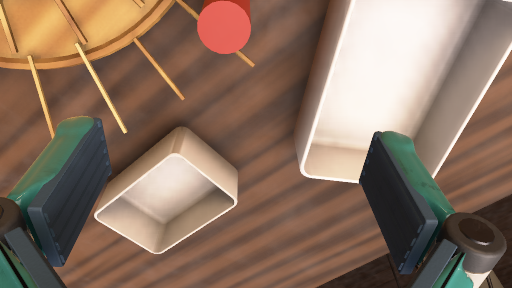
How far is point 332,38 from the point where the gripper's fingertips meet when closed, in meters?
0.174

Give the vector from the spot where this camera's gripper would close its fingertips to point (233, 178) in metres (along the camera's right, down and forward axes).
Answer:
(-0.018, 0.034, 0.247)

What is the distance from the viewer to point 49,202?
0.094m

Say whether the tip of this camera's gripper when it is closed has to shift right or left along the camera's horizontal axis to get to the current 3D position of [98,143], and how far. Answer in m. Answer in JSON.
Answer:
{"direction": "left", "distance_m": 0.048}

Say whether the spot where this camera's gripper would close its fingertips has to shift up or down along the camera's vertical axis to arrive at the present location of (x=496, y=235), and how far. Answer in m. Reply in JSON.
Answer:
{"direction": "down", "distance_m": 0.021}

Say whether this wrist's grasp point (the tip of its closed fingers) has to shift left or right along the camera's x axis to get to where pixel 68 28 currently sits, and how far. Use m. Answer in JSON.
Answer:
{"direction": "left", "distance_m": 0.147}

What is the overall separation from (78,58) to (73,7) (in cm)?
4.1

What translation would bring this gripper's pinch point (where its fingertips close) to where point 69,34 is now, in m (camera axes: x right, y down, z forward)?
(-0.148, -0.093, 0.163)

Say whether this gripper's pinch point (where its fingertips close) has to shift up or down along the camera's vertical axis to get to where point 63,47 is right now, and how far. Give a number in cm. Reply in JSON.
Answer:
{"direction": "up", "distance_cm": 8.4}

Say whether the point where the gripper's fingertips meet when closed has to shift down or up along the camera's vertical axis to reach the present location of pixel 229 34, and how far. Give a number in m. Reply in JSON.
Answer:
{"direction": "up", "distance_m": 0.077}

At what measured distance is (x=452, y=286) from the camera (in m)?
0.087

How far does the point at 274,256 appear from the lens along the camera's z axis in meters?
0.502

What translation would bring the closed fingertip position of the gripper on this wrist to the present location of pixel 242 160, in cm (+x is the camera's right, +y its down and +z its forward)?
(-0.9, 1.6, 26.4)

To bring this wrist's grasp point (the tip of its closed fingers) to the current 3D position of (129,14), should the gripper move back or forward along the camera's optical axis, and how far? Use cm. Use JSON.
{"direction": "forward", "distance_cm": 15.4}

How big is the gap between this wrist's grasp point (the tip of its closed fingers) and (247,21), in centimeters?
13.4

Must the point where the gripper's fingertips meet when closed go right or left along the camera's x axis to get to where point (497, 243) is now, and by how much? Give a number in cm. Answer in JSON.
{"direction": "right", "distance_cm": 6.7}

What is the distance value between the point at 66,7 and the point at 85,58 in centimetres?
4.1

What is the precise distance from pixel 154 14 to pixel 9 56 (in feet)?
0.442

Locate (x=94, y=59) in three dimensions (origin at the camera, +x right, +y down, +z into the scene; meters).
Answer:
(-0.138, -0.072, 0.309)

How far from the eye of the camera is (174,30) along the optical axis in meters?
0.313
